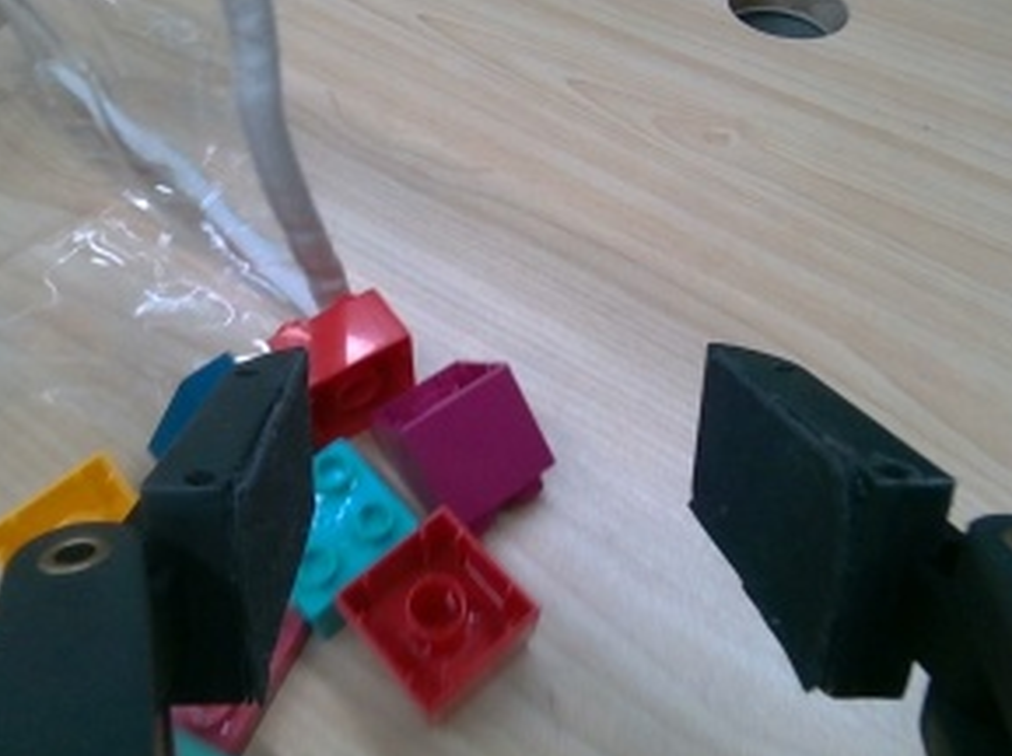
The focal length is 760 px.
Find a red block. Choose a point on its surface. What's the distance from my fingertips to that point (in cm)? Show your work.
Where the fingertips would meet: at (500, 391), depth ≈ 11.2 cm
Red block: at (439, 610), depth ≈ 16.4 cm
Ahead = object depth − fingertip depth = 16.4 − 11.2 = 5.2 cm
Right of the fingertips ≈ -0.9 cm
Down from the fingertips ≈ 5.0 cm
Distance = √(ahead² + right² + down²) = √(5.2² + (-0.9)² + 5.0²) = 7.3 cm
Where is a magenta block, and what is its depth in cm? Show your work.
Location: (460, 435)
Opposite edges: (427, 381), (508, 503)
Span in pixels = √((508 − 427)² + (503 − 381)²) = 146 px
Physical span ≈ 3.6 cm
Distance = focal length × physical span ÷ span in pixels = 760 × 3.6 ÷ 146 = 18.7 cm
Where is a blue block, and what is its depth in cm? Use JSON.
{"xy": [362, 516], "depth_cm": 17.1}
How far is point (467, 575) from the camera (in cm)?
16.8
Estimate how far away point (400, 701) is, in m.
0.17
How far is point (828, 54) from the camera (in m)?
0.30
